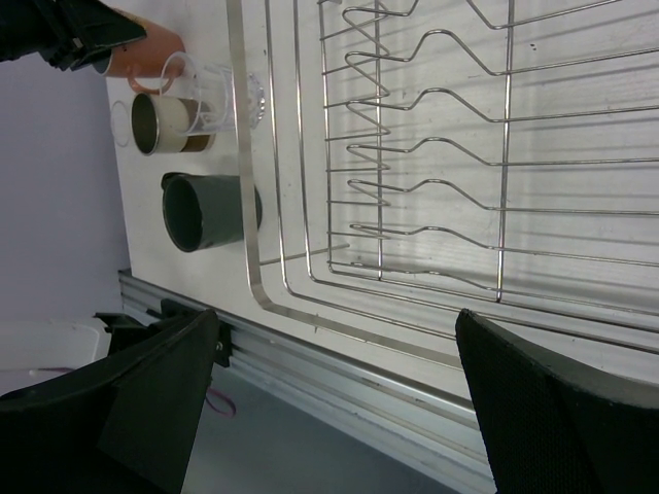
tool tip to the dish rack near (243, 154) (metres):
0.224
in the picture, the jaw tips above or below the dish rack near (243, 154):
below
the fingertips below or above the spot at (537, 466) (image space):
above
